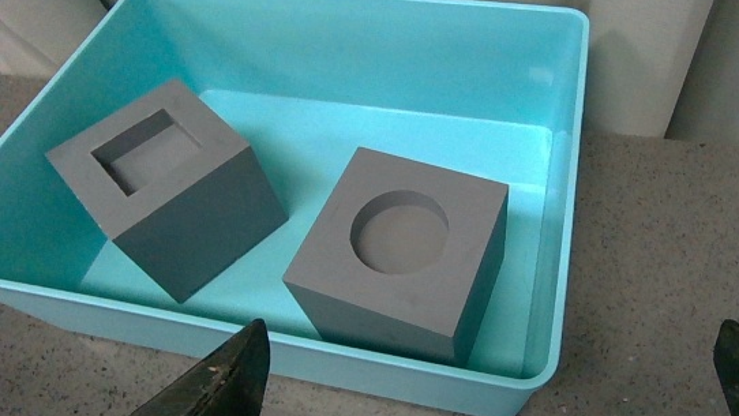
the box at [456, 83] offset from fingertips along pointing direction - 32.2 cm
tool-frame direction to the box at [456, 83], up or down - down
